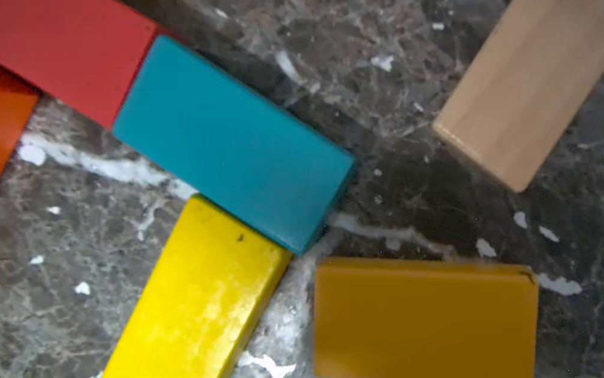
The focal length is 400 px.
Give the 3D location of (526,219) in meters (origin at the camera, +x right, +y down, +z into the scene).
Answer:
(0.067, 0.009, 0.108)

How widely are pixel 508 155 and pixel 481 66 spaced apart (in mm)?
23

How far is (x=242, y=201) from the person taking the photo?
0.378 ft

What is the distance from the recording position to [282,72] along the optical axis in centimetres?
12.5

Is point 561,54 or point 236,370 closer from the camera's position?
point 561,54

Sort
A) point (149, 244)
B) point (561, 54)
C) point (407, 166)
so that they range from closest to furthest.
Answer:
point (561, 54)
point (407, 166)
point (149, 244)

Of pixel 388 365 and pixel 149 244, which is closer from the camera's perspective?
pixel 388 365

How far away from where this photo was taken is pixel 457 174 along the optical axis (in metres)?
0.113

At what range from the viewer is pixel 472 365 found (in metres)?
0.101

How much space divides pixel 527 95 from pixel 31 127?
0.148m

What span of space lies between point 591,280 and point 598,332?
1.5cm

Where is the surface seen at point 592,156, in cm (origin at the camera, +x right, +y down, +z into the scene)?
(8.4, -0.9, 10.2)

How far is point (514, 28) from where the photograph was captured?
93 millimetres

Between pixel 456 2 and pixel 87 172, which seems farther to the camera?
pixel 87 172

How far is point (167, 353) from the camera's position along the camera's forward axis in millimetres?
124

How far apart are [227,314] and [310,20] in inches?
3.22

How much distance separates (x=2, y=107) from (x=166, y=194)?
4.7cm

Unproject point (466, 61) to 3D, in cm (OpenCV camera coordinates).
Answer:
(4.8, -3.5, 11.0)

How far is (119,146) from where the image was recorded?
141mm

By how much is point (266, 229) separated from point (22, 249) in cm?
8.5

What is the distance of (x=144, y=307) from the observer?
0.411 feet

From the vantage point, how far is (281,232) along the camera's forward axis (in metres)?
0.113

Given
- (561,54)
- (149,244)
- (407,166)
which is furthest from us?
(149,244)
